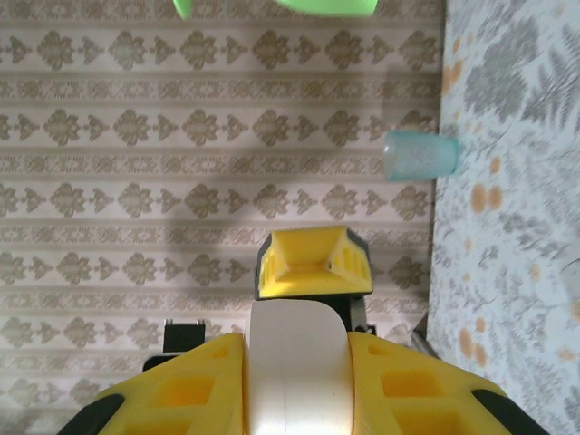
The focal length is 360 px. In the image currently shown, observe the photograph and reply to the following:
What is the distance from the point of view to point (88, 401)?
0.775 m

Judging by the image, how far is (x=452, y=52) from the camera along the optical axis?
21.35 inches

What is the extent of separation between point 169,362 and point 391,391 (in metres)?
0.046

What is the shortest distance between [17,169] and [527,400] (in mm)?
904

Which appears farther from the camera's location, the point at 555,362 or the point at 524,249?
the point at 524,249

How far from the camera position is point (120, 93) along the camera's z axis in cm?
67.5

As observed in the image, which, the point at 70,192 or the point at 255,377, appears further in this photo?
the point at 70,192

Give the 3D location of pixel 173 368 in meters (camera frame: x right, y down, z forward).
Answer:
(-0.024, 0.031, 0.072)

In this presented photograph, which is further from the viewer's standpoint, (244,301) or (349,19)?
(244,301)

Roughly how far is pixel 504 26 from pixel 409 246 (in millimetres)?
410

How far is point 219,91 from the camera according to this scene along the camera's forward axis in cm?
67.1

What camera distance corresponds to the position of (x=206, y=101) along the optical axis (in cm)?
67.5

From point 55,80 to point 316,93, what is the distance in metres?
0.502

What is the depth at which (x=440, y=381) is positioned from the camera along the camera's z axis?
2.56 inches

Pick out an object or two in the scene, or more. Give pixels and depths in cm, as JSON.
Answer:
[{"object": "case", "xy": [299, 344], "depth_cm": 8.0}]

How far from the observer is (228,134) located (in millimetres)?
683

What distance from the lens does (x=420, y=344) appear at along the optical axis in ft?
2.198

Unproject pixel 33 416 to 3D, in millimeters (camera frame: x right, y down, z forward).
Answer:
(-580, 447, 786)
